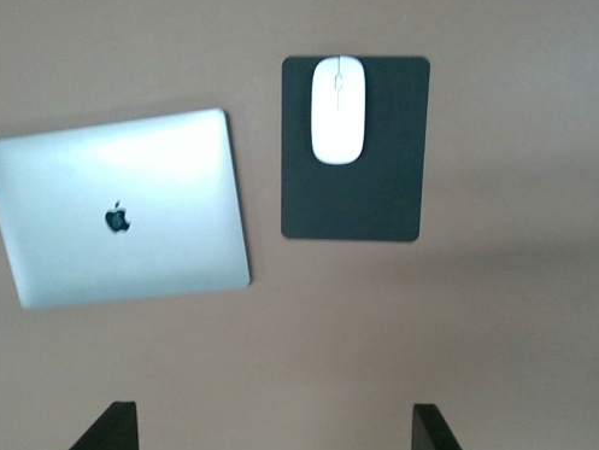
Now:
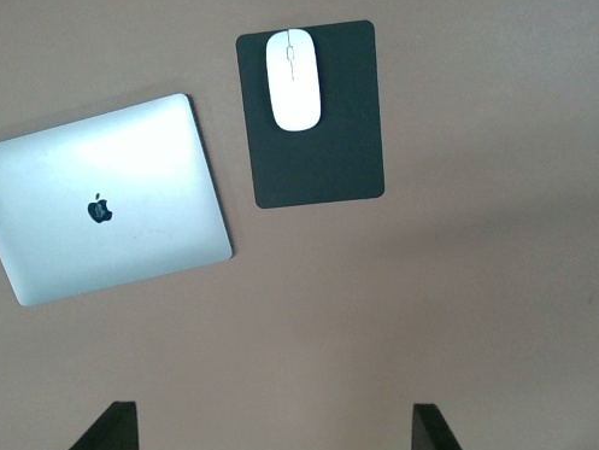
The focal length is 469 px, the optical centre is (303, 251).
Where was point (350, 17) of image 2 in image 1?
[406, 51]
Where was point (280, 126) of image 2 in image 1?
[317, 156]
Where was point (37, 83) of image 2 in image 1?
[70, 81]
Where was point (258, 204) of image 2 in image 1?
[283, 234]
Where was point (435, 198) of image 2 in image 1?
[471, 251]
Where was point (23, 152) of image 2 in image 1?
[46, 150]
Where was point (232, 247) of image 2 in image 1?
[250, 275]
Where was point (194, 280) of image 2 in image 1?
[206, 304]
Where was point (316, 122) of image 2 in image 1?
[355, 157]
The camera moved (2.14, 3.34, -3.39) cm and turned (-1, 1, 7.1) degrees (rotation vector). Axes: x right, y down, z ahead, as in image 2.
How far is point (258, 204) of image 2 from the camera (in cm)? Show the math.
In image 1: (283, 234)
Lens distortion: small
Without the rotation = (283, 234) rotated by (1, -1, -7.1) degrees = (272, 229)
Parallax in y = 229 - 204 = 25 px
Pixels from centre = 229 - 251 = -22 px
Depth = (focal length * move down - pixels from centre * move ahead) / parallax = (469 * 3.34 - (-22) * (-3.39)) / 25 = (1566.46 - 74.58) / 25 = 1491.88 / 25 = 59.7 cm
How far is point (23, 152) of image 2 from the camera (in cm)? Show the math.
In image 1: (46, 150)
Lens distortion: small
Without the rotation = (46, 150) rotated by (1, -1, -7.1) degrees = (23, 174)
Parallax in y = 174 - 152 = 22 px
Pixels from centre = 174 - 251 = -77 px
Depth = (focal length * move down - pixels from centre * move ahead) / parallax = (469 * 3.34 - (-77) * (-3.39)) / 22 = (1566.46 - 261.03) / 22 = 1305.43 / 22 = 59.3 cm
